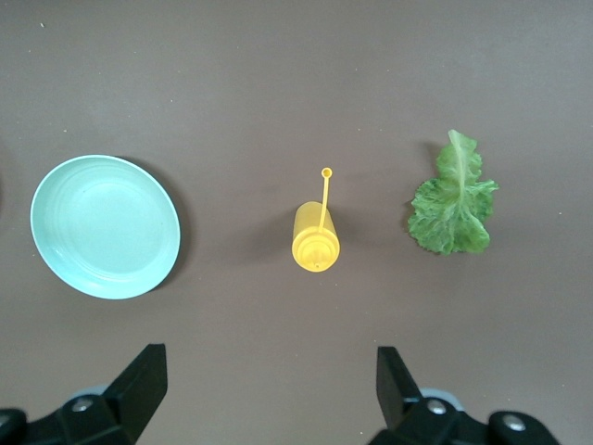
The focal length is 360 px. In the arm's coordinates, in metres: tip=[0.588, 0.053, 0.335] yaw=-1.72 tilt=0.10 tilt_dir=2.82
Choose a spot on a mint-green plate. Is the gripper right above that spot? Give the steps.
Mint-green plate: at (106, 222)
Going straight down, the gripper lands at: (291, 224)
Gap right in the picture ≈ -0.257 m
Gap up in the picture ≈ -0.006 m
Picture right, in the arm's axes = (cos(yaw), sin(yaw)) = (cos(-1.72), sin(-1.72)) = (-0.149, -0.989)
Picture up, in the arm's axes = (-sin(yaw), cos(yaw)) = (0.989, -0.149)
Move = gap right × picture right + gap up × picture up = -0.257 × (-0.149, -0.989) + (-0.006) × (0.989, -0.149) = (0.032, 0.255) m
New position = tip + move = (0.588, 0.053) + (0.032, 0.255) = (0.620, 0.308) m
Distance to move = √(0.032² + 0.255²) = 0.257 m
Lined up (within 0.02 m)? 0.257 ≥ 0.02, so no
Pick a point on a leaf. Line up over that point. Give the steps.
Leaf: at (451, 203)
Going straight down, the gripper lands at: (291, 224)
Gap right in the picture ≈ 0.208 m
Gap up in the picture ≈ 0.019 m
Picture right, in the arm's axes = (cos(yaw), sin(yaw)) = (cos(-1.72), sin(-1.72)) = (-0.149, -0.989)
Picture up, in the arm's axes = (-sin(yaw), cos(yaw)) = (0.989, -0.149)
Move = gap right × picture right + gap up × picture up = 0.208 × (-0.149, -0.989) + 0.019 × (0.989, -0.149) = (-0.012, -0.209) m
New position = tip + move = (0.588, 0.053) + (-0.012, -0.209) = (0.576, -0.156) m
Distance to move = √((-0.012)² + (-0.209)²) = 0.209 m
Lined up to begin with (within 0.02 m)? 0.209 ≥ 0.02, so no
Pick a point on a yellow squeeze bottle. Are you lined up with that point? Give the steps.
Yellow squeeze bottle: at (316, 243)
Going straight down, the gripper lands at: (291, 224)
Gap right in the picture ≈ 0.026 m
Gap up in the picture ≈ 0.002 m
Picture right, in the arm's axes = (cos(yaw), sin(yaw)) = (cos(-1.72), sin(-1.72)) = (-0.149, -0.989)
Picture up, in the arm's axes = (-sin(yaw), cos(yaw)) = (0.989, -0.149)
Move = gap right × picture right + gap up × picture up = 0.026 × (-0.149, -0.989) + 0.002 × (0.989, -0.149) = (-0.002, -0.026) m
New position = tip + move = (0.588, 0.053) + (-0.002, -0.026) = (0.586, 0.027) m
Distance to move = √((-0.002)² + (-0.026)²) = 0.026 m
Lined up (within 0.02 m)? 0.026 ≥ 0.02, so no
